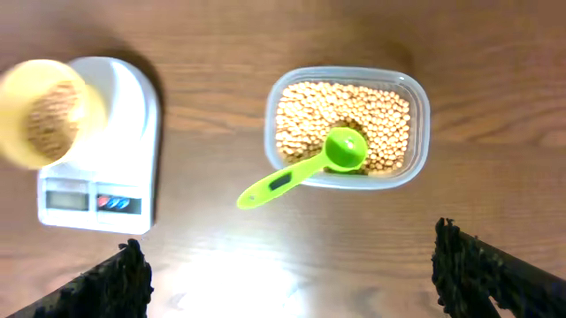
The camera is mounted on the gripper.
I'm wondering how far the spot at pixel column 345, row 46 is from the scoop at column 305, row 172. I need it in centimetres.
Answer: 18.2
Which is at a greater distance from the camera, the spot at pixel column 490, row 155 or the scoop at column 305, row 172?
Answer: spot at pixel column 490, row 155
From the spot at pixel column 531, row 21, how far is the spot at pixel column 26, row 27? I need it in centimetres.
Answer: 67.0
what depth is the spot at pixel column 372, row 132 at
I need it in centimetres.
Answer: 31.3
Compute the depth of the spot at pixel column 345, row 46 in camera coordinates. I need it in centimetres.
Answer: 36.1
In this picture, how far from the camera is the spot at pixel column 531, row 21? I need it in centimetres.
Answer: 34.0
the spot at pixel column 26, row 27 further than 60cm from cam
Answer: no
